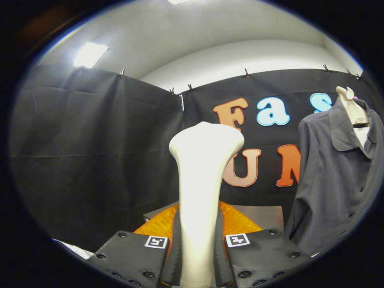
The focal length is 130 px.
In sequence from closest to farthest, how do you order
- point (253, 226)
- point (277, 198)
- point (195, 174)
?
1. point (253, 226)
2. point (195, 174)
3. point (277, 198)

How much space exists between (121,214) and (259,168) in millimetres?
958

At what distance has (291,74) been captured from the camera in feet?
2.115

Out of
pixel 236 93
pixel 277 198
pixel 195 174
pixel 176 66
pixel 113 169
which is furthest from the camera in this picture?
pixel 176 66

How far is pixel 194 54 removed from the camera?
1.657 metres

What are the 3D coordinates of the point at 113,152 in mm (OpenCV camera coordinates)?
(-434, 49, 630)

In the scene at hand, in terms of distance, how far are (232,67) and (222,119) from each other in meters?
0.927

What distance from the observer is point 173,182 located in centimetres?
94.8

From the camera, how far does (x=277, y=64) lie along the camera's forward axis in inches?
38.00

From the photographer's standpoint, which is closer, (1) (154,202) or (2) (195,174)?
(2) (195,174)

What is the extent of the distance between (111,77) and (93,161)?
614 millimetres

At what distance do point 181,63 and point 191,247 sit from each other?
93.79 inches

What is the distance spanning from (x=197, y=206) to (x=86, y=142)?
2.195 ft

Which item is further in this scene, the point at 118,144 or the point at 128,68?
the point at 128,68

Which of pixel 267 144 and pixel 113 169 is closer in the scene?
pixel 113 169

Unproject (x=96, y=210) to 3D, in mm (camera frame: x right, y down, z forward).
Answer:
(-508, 385, 460)

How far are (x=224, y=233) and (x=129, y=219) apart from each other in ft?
2.608

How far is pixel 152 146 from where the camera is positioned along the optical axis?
87.3cm

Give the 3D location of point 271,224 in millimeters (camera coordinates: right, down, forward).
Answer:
(270, 314, 301)

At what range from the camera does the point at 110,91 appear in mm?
642

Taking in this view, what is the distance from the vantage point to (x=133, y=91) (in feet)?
2.615

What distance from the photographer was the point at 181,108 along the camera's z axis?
4.026ft

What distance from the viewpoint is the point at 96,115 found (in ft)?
1.841
